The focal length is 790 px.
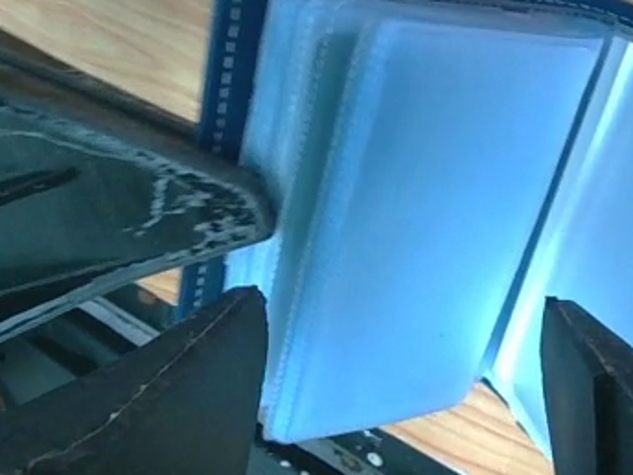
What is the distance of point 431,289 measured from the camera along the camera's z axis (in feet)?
0.498

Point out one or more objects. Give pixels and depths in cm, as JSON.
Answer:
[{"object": "loose sleeves", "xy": [433, 218], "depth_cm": 14.3}]

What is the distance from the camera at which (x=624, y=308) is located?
0.506 ft

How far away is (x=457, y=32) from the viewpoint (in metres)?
0.124

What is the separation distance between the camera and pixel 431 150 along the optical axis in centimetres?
13.4

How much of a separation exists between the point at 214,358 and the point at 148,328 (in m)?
0.197

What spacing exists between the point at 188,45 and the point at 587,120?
0.421 feet

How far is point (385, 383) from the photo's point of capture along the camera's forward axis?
6.27 inches

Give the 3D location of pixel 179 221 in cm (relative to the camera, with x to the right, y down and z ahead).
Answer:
(-2.4, -0.3, 14.7)

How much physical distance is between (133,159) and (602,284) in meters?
0.094

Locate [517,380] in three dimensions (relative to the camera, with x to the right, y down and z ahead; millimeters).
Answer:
(45, 31, 171)

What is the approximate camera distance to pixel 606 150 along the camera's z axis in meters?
0.151

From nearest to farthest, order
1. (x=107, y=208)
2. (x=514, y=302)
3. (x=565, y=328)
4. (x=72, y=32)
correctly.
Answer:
1. (x=565, y=328)
2. (x=107, y=208)
3. (x=514, y=302)
4. (x=72, y=32)

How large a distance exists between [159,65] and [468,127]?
0.136 m

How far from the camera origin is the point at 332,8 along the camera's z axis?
0.120 metres

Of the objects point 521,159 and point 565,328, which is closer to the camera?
point 565,328

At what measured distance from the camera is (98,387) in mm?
104
